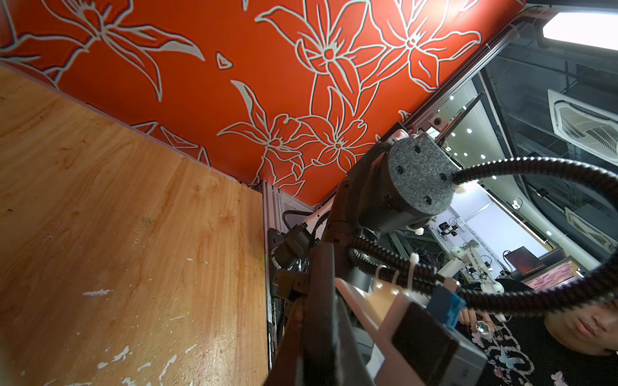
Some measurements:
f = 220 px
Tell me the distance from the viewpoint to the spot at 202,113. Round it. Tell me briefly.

Estimated at 63 centimetres.

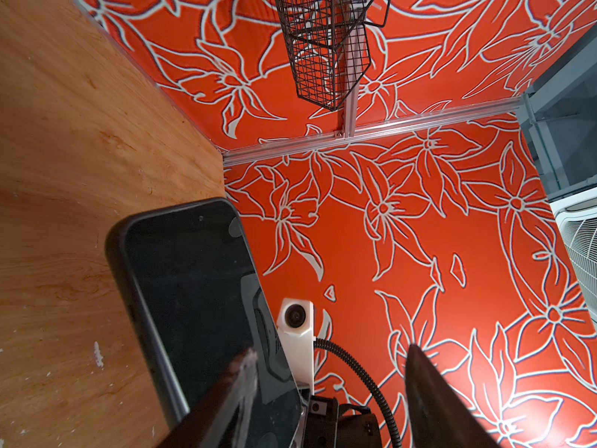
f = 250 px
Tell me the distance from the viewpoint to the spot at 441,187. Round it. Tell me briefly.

Estimated at 72 centimetres.

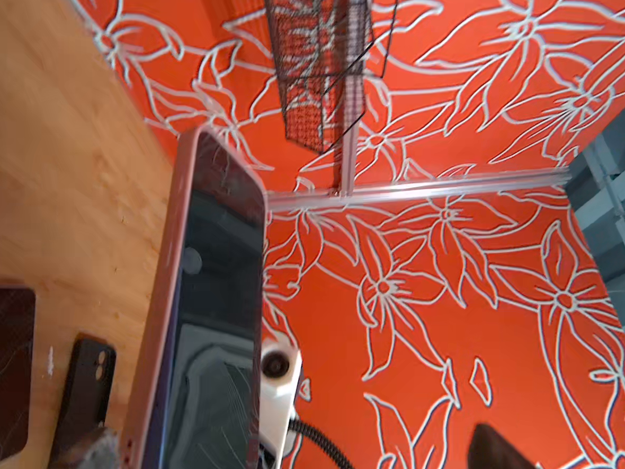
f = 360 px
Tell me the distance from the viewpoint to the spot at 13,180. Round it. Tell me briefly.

Estimated at 34 centimetres.

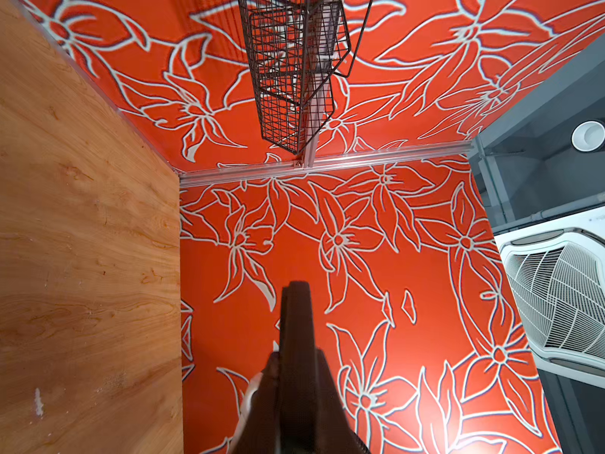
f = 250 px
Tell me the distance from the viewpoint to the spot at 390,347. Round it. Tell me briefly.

Estimated at 73 centimetres.

